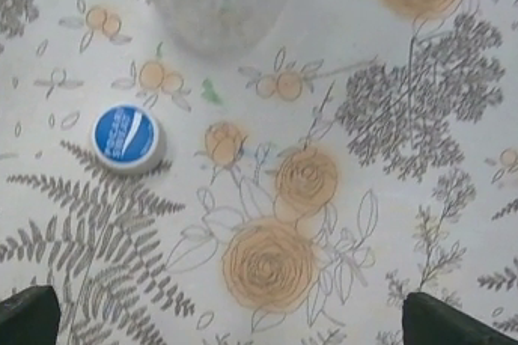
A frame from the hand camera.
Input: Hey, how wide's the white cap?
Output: about 0.029 meters
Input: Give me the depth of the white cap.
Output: about 0.244 meters
